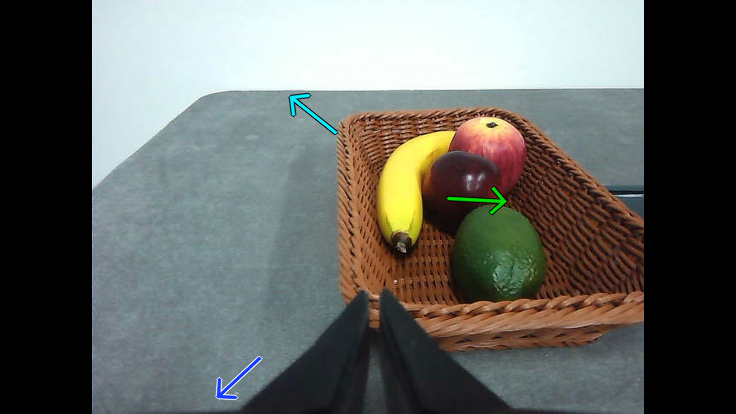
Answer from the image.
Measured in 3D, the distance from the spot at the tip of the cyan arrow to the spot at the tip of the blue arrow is 55 centimeters.
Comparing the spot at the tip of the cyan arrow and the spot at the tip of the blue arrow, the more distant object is the spot at the tip of the cyan arrow.
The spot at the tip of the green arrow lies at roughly 37 centimeters from the camera.
